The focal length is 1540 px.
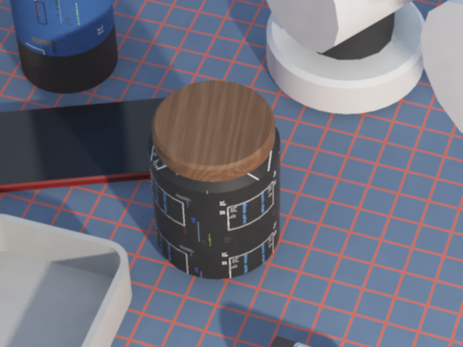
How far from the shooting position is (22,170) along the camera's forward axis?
1.117 meters

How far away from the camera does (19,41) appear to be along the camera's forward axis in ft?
3.819

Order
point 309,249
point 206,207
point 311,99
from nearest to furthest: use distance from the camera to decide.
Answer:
point 206,207 < point 309,249 < point 311,99

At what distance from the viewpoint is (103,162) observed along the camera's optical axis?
3.675ft

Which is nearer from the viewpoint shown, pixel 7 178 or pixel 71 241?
pixel 71 241

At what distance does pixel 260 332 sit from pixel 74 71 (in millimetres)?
266

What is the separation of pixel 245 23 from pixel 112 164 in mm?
184

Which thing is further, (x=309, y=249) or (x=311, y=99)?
(x=311, y=99)

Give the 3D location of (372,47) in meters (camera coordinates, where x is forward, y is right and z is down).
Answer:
(1.143, 0.104, -0.094)

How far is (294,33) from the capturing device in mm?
1133

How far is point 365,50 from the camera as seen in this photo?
1.142m

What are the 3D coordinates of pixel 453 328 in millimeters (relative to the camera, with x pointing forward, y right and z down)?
(1026, 148, 103)

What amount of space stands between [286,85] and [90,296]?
234mm

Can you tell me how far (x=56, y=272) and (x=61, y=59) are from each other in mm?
179

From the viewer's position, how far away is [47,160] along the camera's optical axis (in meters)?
1.122

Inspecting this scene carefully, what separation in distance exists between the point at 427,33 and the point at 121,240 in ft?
1.117

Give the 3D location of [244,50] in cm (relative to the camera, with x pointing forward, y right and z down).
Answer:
(120.6, 1.0, -9.7)

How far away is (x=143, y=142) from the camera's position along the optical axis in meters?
1.132

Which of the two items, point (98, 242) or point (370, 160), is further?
point (370, 160)

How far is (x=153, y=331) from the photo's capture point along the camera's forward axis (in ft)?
3.379

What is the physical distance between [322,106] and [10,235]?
0.840ft

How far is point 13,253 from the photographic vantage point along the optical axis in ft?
3.519

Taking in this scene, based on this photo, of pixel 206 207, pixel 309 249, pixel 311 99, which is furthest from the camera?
pixel 311 99
